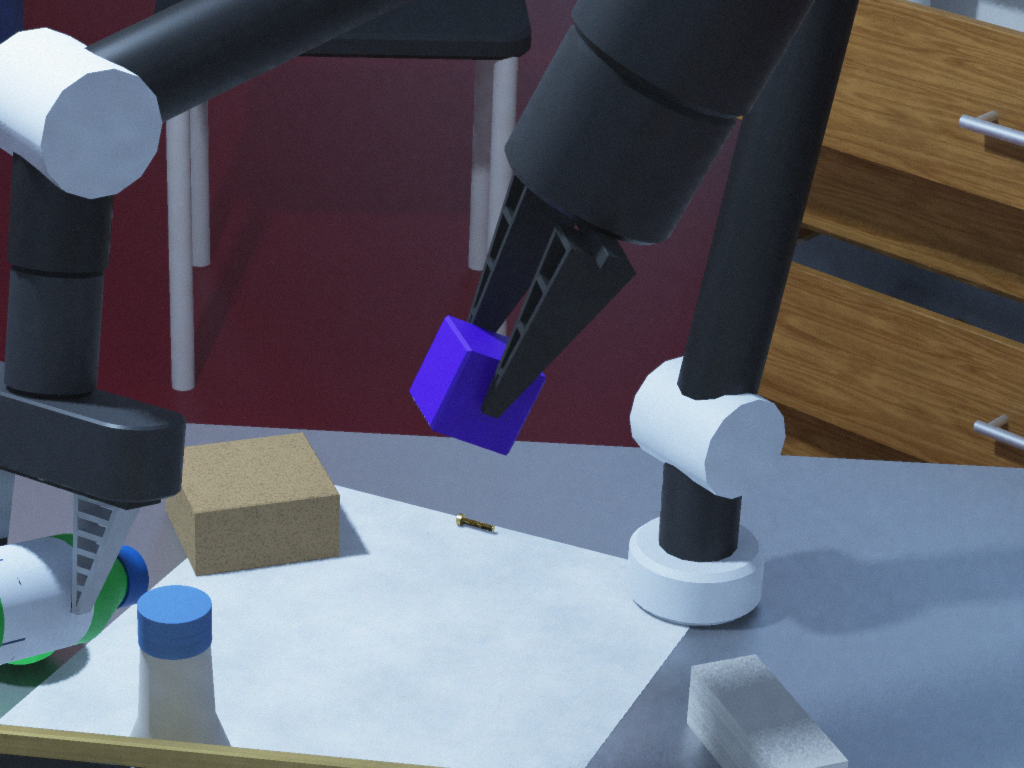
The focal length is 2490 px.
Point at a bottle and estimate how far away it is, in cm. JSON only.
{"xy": [49, 596], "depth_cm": 115.8}
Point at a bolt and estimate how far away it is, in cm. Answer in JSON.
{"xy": [464, 520], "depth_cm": 154.0}
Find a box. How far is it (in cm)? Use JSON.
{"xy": [255, 505], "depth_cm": 146.8}
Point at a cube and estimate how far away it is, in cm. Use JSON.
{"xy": [466, 387], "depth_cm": 89.7}
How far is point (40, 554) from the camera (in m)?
1.169
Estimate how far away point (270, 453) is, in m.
1.526
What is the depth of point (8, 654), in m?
1.149
